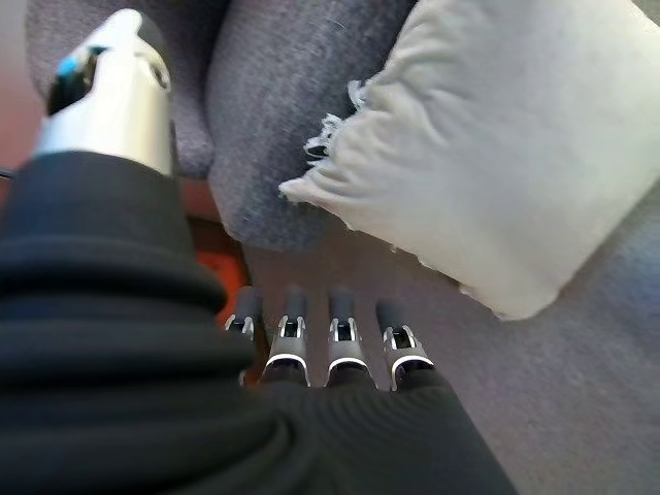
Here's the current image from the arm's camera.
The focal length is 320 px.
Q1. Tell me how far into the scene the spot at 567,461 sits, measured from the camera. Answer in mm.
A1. 432 millimetres

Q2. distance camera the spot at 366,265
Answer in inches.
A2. 30 inches

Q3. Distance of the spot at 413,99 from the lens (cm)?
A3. 35 centimetres

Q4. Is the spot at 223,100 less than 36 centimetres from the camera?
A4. no

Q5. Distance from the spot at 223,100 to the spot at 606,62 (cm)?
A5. 53 centimetres

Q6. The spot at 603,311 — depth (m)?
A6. 0.44 metres

